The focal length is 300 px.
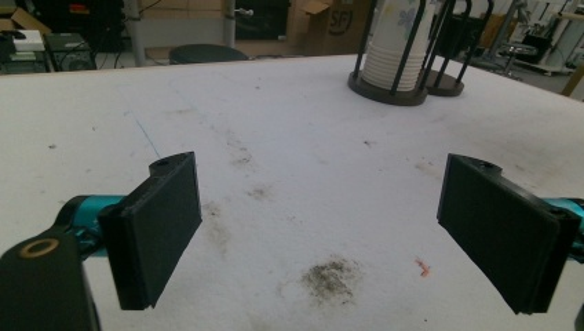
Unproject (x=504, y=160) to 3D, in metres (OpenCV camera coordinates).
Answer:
(0.205, -0.005, 0.286)

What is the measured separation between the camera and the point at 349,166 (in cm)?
24.1

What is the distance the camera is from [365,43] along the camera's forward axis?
1.289 feet

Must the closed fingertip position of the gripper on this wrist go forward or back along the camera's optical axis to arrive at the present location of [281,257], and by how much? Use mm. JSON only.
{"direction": "forward", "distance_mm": 44}

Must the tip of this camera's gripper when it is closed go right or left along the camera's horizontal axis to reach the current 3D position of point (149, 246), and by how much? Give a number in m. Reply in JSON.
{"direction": "left", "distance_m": 0.043}

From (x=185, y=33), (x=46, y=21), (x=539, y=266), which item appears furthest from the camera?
(x=46, y=21)

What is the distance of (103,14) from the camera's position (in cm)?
194.9

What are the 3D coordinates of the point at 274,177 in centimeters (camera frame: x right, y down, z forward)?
(-1.2, 0.8, 21.5)

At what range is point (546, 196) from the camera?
243mm

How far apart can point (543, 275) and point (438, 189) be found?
178 millimetres

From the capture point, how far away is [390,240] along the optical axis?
7.01 inches

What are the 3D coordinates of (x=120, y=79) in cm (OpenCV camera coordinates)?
(-18.9, -9.5, 32.6)

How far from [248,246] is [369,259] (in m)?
0.066

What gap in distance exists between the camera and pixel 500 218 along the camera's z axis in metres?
0.074

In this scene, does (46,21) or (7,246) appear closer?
(7,246)

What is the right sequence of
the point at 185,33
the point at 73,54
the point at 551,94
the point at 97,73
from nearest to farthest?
the point at 97,73
the point at 551,94
the point at 73,54
the point at 185,33

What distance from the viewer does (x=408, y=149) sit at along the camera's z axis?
0.279 m

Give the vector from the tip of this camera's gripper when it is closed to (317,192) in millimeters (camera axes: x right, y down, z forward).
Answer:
(8, 11, 94)

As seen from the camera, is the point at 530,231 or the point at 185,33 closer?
the point at 530,231

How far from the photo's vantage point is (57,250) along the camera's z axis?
0.192 ft

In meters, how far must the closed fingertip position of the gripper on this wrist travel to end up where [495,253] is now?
0.059

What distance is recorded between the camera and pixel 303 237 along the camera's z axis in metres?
0.170

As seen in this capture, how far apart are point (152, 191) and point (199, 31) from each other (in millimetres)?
1952

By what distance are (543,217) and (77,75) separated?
1.308 ft

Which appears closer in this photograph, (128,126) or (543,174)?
(128,126)

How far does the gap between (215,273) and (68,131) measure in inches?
7.03

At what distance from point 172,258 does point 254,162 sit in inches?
5.89
